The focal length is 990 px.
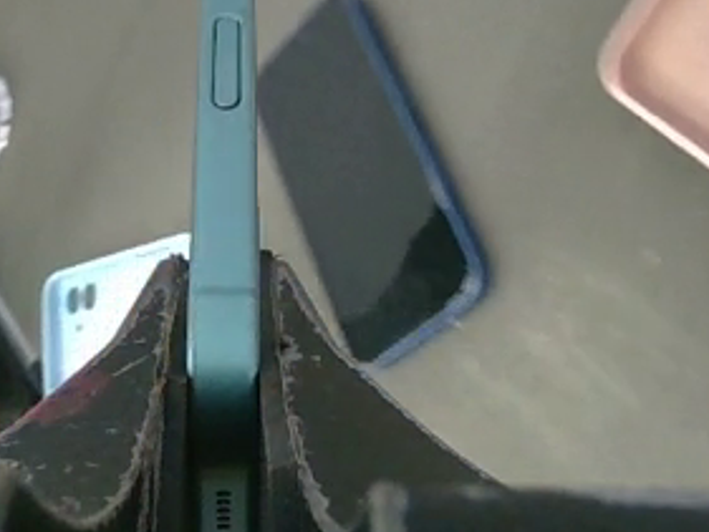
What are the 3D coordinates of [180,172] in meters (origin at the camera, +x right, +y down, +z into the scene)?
(-0.088, -0.047, 0.494)

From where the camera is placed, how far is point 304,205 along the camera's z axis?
414mm

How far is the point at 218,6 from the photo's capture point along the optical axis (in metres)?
0.133

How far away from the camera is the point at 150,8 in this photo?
0.525 meters

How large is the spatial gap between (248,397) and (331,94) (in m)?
0.320

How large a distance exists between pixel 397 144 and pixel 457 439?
110 millimetres

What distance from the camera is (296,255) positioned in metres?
0.427

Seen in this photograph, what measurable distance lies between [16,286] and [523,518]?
61.2cm

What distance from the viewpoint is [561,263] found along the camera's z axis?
337 mm

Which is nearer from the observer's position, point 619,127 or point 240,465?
point 240,465

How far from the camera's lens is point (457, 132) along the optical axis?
14.61 inches

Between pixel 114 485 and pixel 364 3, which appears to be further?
pixel 364 3

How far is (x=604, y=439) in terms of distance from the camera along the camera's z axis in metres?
0.324

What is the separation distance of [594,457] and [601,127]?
0.344 feet

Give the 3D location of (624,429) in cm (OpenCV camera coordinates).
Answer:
(8.2, 4.9, 31.9)

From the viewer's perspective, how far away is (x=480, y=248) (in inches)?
14.19

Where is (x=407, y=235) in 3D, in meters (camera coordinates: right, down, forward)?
(0.019, -0.012, 0.375)

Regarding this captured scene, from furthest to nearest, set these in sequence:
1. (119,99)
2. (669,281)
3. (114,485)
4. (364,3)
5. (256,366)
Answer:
(119,99), (364,3), (669,281), (256,366), (114,485)

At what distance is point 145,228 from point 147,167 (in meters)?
0.032

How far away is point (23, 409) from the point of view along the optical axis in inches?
22.53

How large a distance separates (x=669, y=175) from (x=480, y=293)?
0.079 m

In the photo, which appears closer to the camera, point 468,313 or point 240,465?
point 240,465

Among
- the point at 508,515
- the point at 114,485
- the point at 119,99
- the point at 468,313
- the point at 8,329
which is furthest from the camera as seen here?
the point at 8,329
